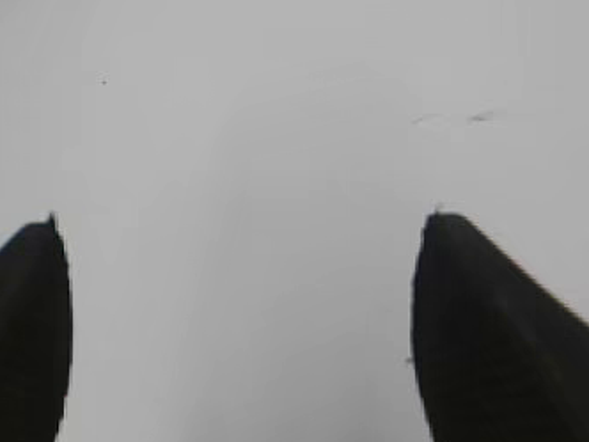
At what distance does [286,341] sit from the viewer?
0.350 m

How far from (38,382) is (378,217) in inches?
11.08

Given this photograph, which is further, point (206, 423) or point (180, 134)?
point (180, 134)

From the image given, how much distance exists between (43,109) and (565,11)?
26.1cm

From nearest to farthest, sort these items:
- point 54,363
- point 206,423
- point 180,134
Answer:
point 54,363 < point 206,423 < point 180,134

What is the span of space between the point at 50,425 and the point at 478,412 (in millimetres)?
52

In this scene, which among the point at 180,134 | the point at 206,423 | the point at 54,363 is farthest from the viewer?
the point at 180,134

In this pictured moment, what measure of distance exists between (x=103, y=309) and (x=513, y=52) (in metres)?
0.228

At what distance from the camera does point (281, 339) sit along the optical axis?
0.350 m

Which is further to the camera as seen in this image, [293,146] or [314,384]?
[293,146]

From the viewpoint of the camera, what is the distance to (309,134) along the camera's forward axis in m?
0.392

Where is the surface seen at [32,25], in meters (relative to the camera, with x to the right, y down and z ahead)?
(-0.126, -0.093, 0.406)

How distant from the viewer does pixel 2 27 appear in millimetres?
404

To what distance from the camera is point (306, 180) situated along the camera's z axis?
1.254 ft

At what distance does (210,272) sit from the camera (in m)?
0.360

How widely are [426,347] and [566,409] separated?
0.133 ft

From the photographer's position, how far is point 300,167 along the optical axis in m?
0.384

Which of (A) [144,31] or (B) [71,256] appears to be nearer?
(B) [71,256]

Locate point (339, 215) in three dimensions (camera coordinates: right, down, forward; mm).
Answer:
(19, -2, 376)

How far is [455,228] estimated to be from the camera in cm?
11.6

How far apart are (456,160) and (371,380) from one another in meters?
0.108

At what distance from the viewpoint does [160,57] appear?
40.4 cm

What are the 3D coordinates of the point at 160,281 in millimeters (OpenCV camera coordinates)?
(-54, 24, 356)
